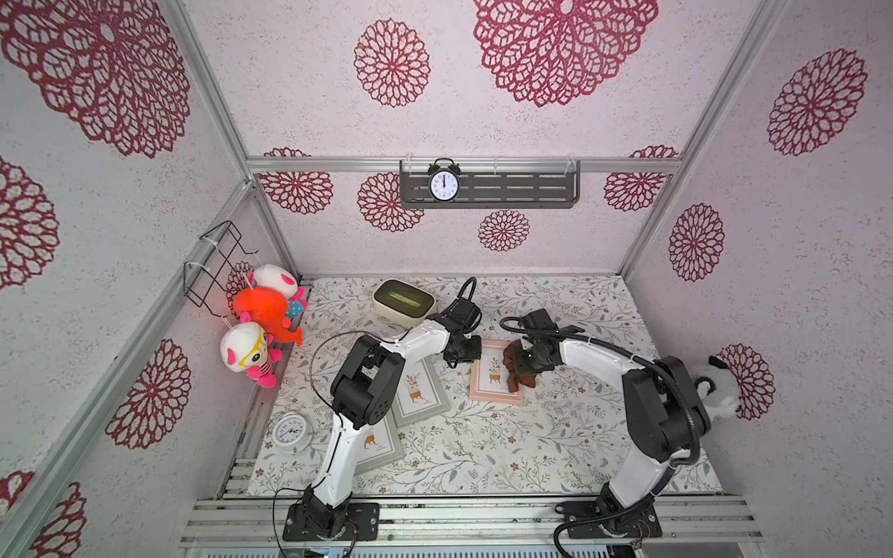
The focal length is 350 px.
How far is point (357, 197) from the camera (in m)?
1.043
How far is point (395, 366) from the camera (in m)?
0.560
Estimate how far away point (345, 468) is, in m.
0.621
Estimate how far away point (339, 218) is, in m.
1.093
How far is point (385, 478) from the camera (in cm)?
81.8
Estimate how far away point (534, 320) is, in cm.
78.1
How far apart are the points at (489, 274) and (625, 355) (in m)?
0.750
